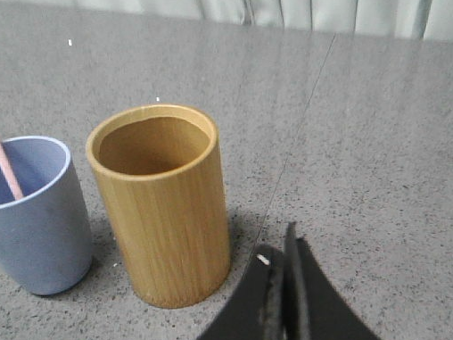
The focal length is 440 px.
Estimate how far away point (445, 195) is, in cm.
42.1
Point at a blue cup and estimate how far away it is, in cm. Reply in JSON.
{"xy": [41, 237], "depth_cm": 29.5}
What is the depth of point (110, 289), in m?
0.343
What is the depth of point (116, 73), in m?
0.625
